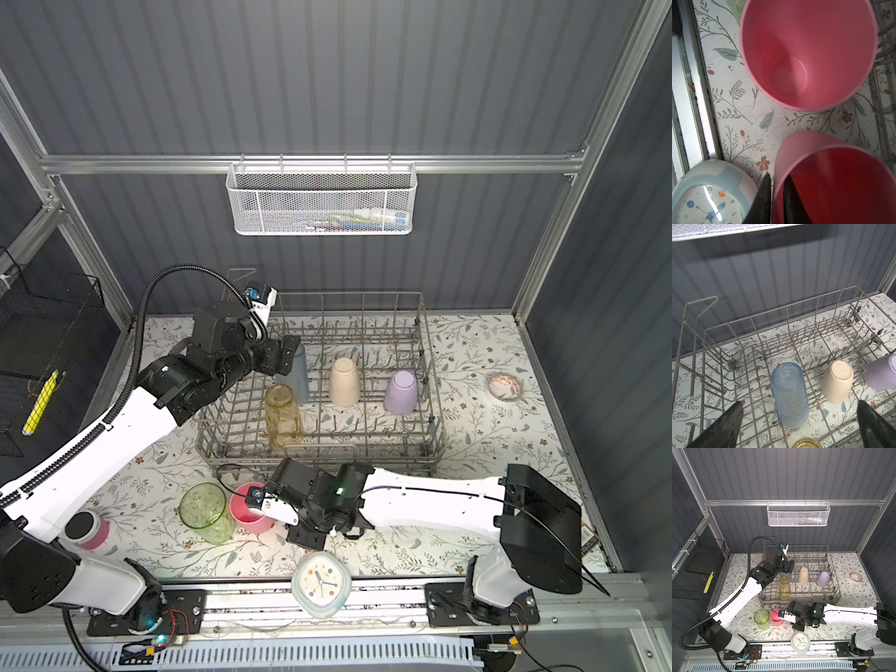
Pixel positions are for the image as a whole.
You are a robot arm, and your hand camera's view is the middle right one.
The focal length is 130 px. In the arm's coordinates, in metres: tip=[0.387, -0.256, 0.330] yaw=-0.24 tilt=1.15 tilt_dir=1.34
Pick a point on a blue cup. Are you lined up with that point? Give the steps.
Blue cup: at (789, 394)
Spot straight below the gripper: (801, 435)
Gap right in the picture ~ -0.019 m
Gap up in the picture ~ 0.050 m
Picture right, in the arm's axes = (cos(yaw), sin(yaw)) = (cos(-0.24), sin(-0.24)) = (0.971, -0.238)
Picture up, in the arm's axes = (-sin(yaw), cos(yaw)) = (0.238, 0.971)
Move = gap right * picture right + gap up * picture up = -0.019 * (0.971, -0.238) + 0.050 * (0.238, 0.971) = (-0.007, 0.053) m
Goal = tip + move = (0.387, -0.256) + (-0.007, 0.053) = (0.380, -0.203) m
Distance to move = sqrt((-0.007)**2 + 0.053**2) = 0.053 m
Lined up (within 0.02 m)? 0.053 >= 0.02, so no
